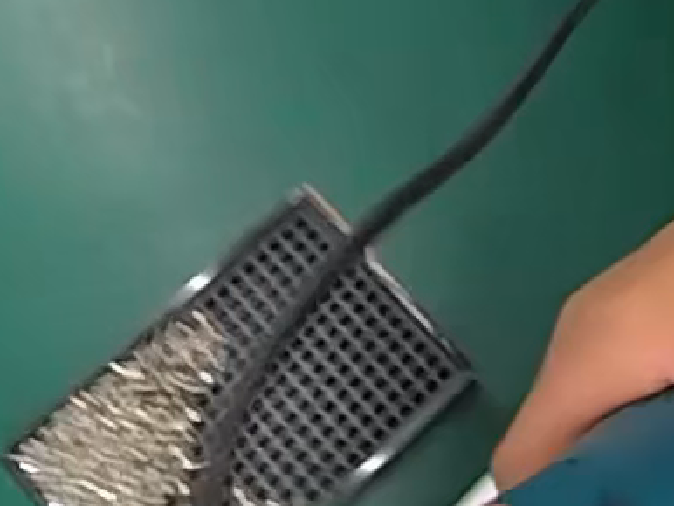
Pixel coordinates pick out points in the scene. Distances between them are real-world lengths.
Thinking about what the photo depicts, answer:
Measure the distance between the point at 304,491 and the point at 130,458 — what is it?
5.9 cm

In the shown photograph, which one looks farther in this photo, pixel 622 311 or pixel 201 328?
pixel 201 328

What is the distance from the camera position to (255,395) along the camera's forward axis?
35.4 cm

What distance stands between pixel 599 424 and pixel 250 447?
141mm

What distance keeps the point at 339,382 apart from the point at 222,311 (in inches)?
1.86

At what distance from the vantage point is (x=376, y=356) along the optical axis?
0.356 m

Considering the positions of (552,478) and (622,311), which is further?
(622,311)

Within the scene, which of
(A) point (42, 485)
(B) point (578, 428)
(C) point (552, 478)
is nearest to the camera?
(C) point (552, 478)

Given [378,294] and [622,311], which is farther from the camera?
[378,294]

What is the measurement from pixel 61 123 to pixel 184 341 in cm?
22.4

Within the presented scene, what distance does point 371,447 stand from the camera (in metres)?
0.347

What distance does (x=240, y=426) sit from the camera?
351 mm

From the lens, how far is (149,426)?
350mm

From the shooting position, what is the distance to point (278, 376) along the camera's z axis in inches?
14.01

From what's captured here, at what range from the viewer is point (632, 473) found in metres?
0.217

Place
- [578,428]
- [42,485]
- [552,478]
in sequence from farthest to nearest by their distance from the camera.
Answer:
[42,485] > [578,428] > [552,478]

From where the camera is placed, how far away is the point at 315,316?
0.361 metres

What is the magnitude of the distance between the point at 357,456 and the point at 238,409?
43mm

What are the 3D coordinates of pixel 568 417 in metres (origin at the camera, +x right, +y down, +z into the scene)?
(0.055, 0.039, 0.246)

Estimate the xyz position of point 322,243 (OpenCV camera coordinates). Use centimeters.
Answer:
(-0.5, -0.3, 36.6)

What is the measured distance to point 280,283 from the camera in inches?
14.28

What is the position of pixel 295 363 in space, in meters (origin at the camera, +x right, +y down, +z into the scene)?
(-0.014, 0.038, 0.357)

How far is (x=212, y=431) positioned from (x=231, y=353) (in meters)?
0.027
